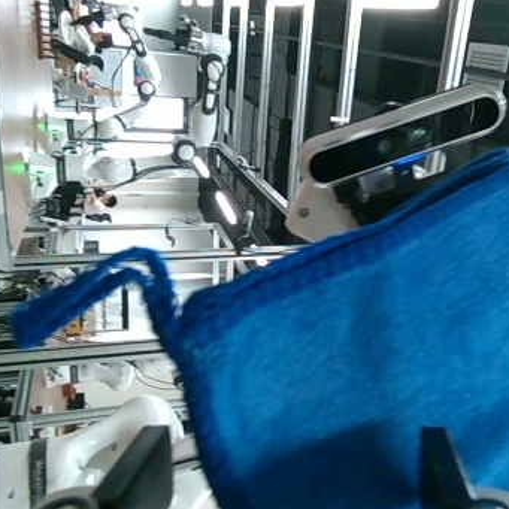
Question: how do i move the hand so it points straight at the towel at (402, 367), left/right and up/down
Answer: right by 2.9 cm / up by 3.3 cm

